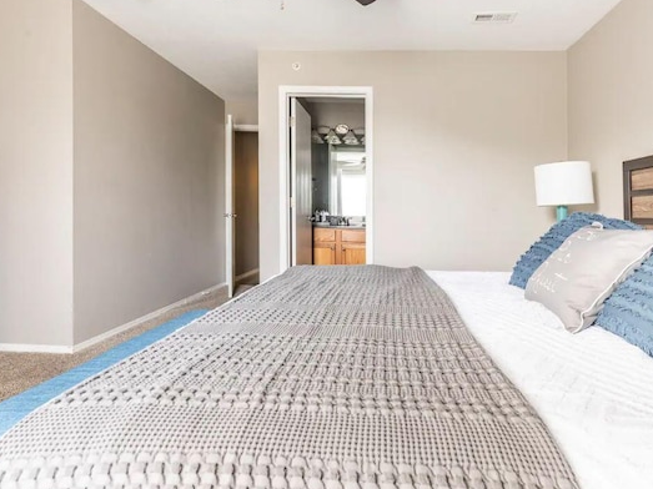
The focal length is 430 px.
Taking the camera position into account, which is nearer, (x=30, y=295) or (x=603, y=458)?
(x=603, y=458)

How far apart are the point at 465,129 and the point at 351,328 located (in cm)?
311

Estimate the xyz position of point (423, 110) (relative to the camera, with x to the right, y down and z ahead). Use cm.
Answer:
(85, -117, 375)

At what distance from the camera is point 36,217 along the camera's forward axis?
2.97 m

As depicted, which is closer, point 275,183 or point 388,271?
point 388,271

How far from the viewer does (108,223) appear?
3.37 m

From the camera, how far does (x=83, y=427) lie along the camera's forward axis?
2.03 ft

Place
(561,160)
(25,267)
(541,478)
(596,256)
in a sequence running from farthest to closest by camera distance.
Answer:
(561,160) > (25,267) > (596,256) > (541,478)

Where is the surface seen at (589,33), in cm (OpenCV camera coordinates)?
(204, -163, 334)

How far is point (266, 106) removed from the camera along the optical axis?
3789 millimetres

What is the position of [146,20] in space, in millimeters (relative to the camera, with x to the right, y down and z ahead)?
(-1386, -1725, 3290)

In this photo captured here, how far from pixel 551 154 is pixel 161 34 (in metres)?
3.46

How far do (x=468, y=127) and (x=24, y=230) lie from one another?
357 cm

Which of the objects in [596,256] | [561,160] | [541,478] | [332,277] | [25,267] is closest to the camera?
[541,478]

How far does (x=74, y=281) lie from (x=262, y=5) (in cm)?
235

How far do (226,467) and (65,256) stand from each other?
2.97 m

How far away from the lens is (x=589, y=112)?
10.9ft

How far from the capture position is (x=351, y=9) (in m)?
3.03

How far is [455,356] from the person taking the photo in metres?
0.92

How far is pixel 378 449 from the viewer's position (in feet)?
1.87

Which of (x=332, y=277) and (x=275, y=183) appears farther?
(x=275, y=183)

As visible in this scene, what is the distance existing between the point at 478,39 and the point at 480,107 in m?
0.55

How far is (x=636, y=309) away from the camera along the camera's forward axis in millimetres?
1128
